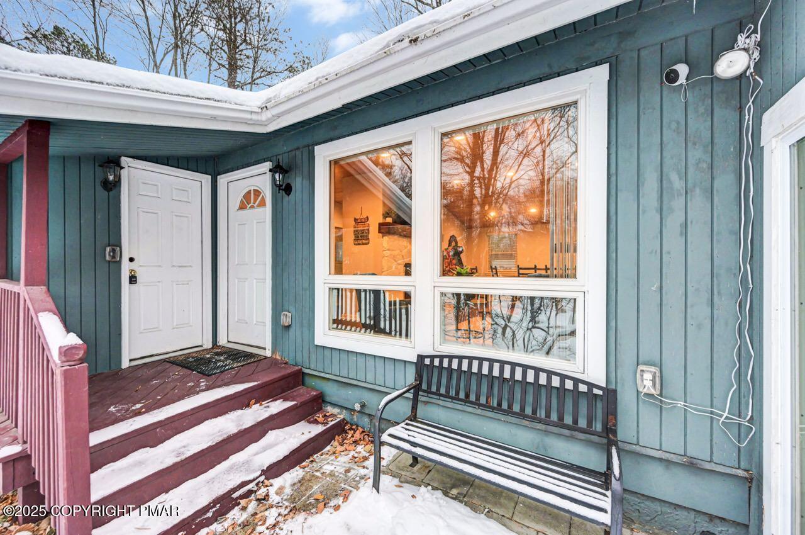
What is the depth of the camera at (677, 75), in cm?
158.1
